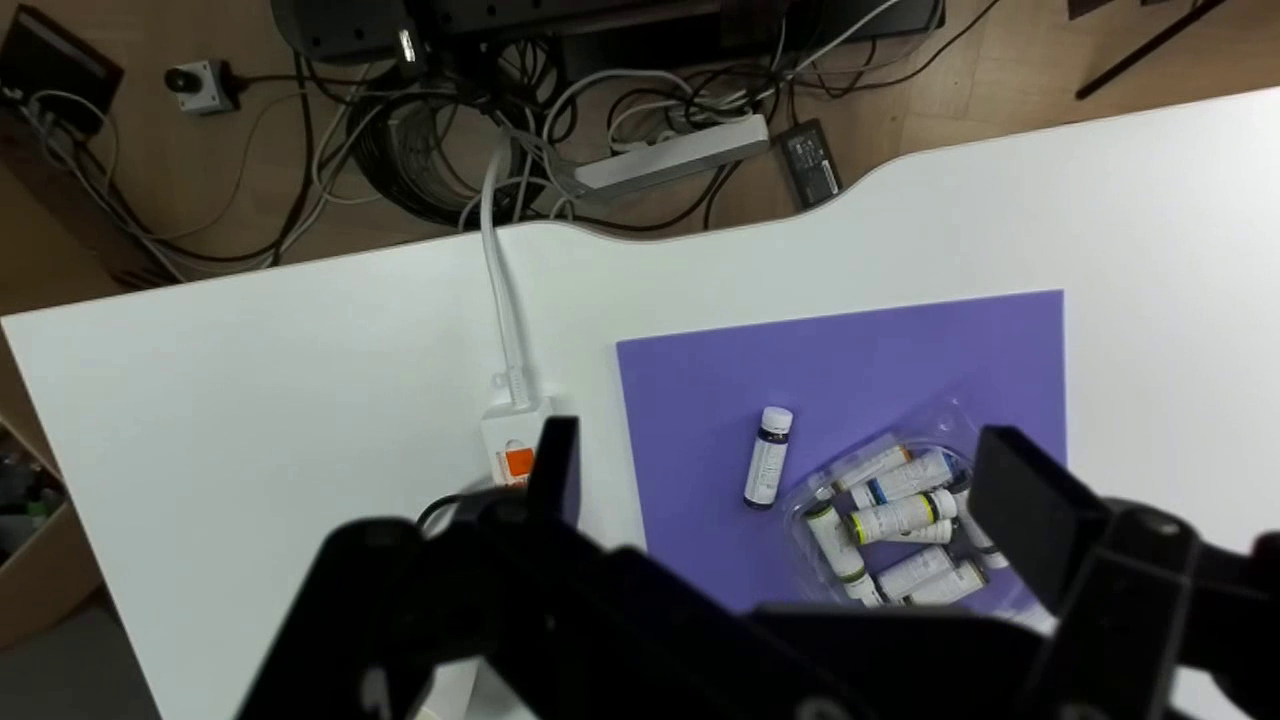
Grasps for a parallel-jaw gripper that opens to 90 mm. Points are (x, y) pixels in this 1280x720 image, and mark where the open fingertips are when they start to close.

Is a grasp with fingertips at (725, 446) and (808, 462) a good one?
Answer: Yes

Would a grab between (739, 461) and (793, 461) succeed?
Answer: Yes

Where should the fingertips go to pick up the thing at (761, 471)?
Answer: [[738, 451], [794, 460]]

